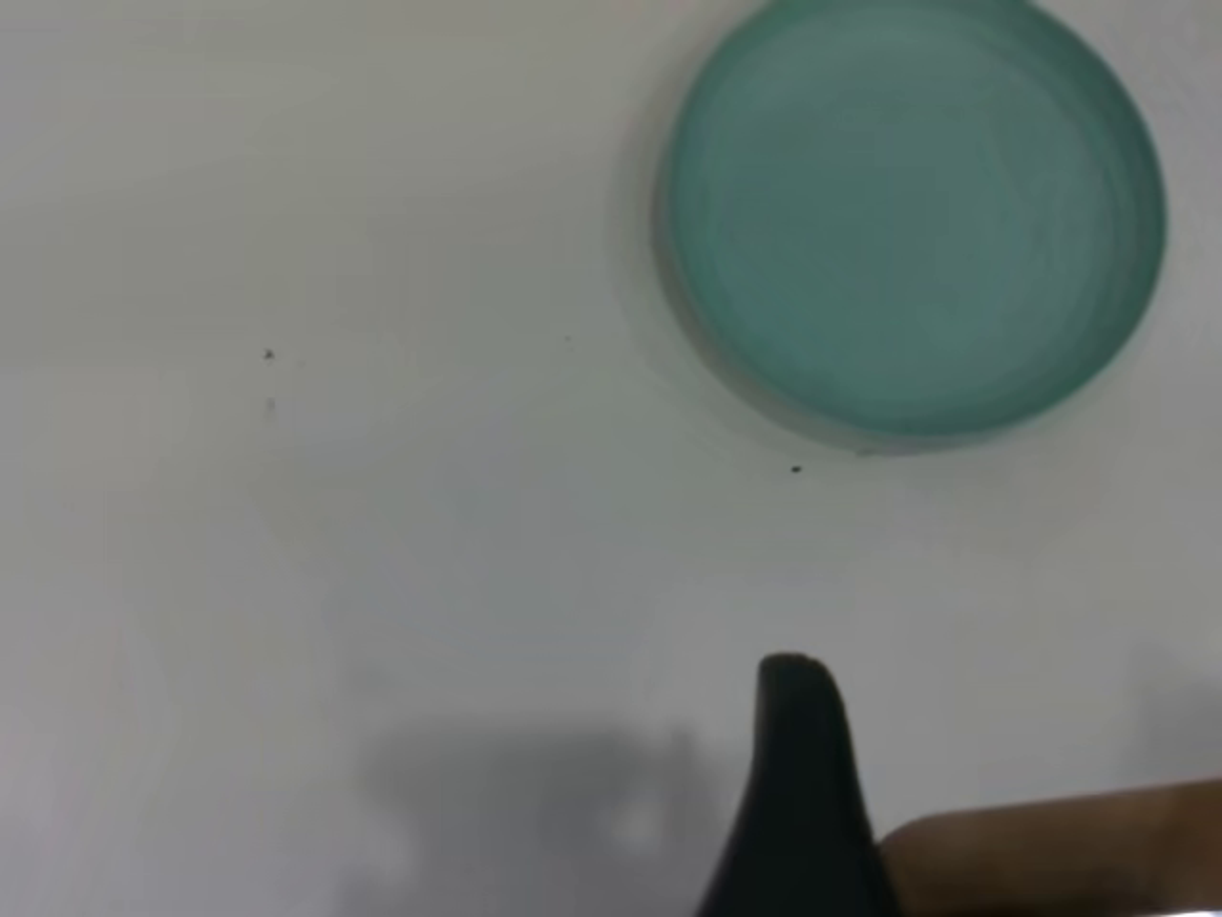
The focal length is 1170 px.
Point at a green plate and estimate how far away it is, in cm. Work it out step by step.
Position in the image: (915, 218)
Edge pixels: (657, 220), (1165, 220)
Apparent size = 1165 - 657 = 508 px
Real size ≈ 20.7 cm
Distance from the camera = focal length * real size / apparent size = 1170 * 20.7 / 508 = 47.7 cm
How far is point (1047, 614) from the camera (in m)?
0.449
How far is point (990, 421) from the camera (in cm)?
46.1
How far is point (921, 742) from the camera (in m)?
0.438
